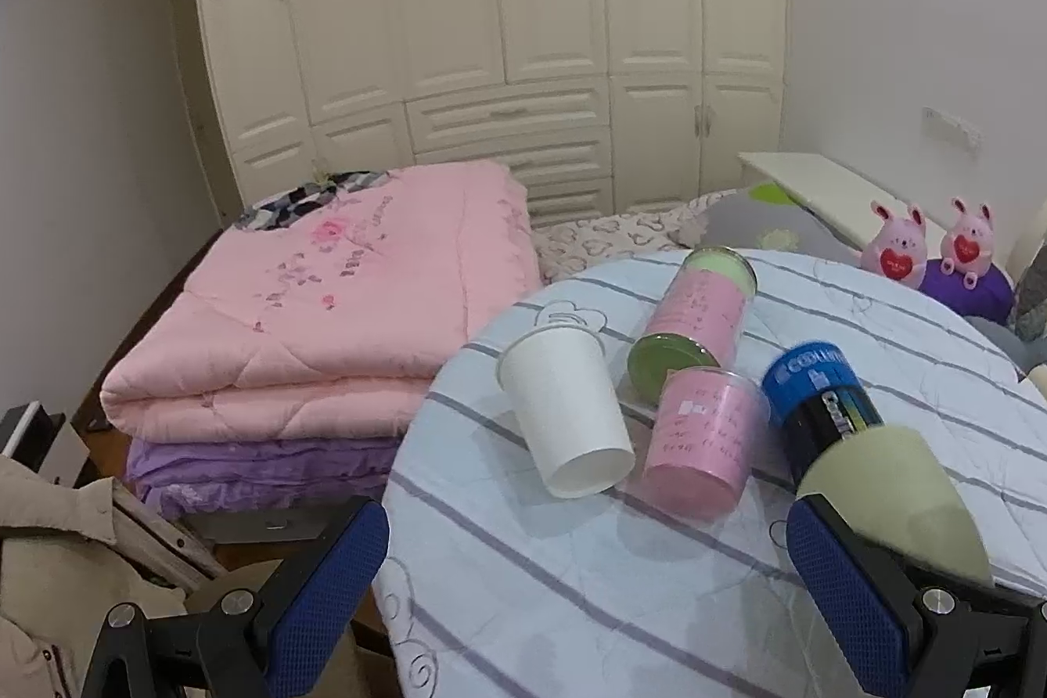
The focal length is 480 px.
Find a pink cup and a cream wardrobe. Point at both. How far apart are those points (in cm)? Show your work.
Pink cup: pixel (705, 444), depth ≈ 23.8 cm
Cream wardrobe: pixel (501, 2), depth ≈ 137.1 cm
Offset in the image plane ≈ 137.8 cm
Depth offset = 137.1 - 23.8 = 113.3 cm
Total distance = √(offset in the image plane² + depth offset²) = √(137.8² + 113.3²) = 178.4 cm
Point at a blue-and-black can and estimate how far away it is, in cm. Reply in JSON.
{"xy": [822, 405], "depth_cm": 24.7}
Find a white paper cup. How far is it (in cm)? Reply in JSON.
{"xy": [568, 413], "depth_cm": 25.8}
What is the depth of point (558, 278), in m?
1.29
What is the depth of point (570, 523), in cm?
26.3
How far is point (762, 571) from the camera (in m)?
0.23
